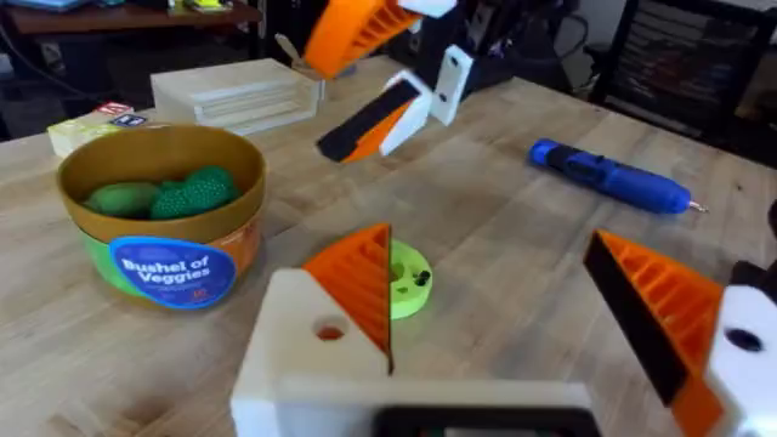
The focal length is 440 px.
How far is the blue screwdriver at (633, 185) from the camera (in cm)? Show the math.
True size ~ 25.0 cm
Endpoints: (529, 151), (707, 210)
Apparent size = sqrt((707 - 529)**2 + (210 - 151)**2) = 188 px
Depth = focal length * true size / apparent size = 440 * 25.0 / 188 = 58.5 cm
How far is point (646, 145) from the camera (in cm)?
76.9
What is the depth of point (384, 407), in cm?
8.5
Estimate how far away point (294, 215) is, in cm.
46.5
